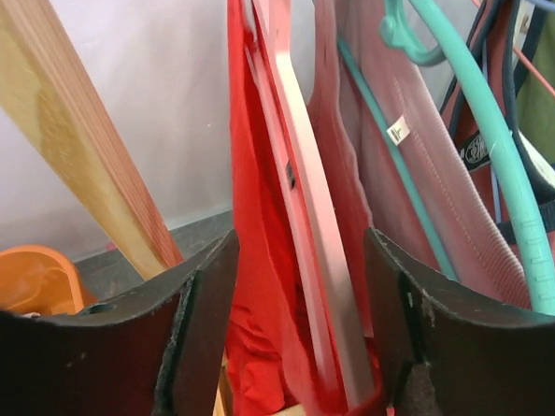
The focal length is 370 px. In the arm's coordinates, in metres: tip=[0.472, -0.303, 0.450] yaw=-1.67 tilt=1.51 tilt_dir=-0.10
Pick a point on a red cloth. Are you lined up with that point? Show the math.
Red cloth: pixel (273, 374)
Going straight down, the gripper lands at: (286, 387)
Error right in the picture ≈ -0.017 m
Error up in the picture ≈ 0.013 m
Picture right, in the arm's axes = (cos(yaw), sin(yaw)) = (cos(-1.67), sin(-1.67)) = (-0.099, -0.995)
Picture up, in the arm's axes = (-sin(yaw), cos(yaw)) = (0.995, -0.099)
Move = error right × picture right + error up × picture up = -0.017 × (-0.099, -0.995) + 0.013 × (0.995, -0.099) = (0.015, 0.016) m
New position = tip + move = (0.472, -0.303) + (0.015, 0.016) = (0.487, -0.287) m
Distance to move = √(0.015² + 0.016²) = 0.022 m
Lined up (within 0.02 m)? 0.022 ≥ 0.02, so no
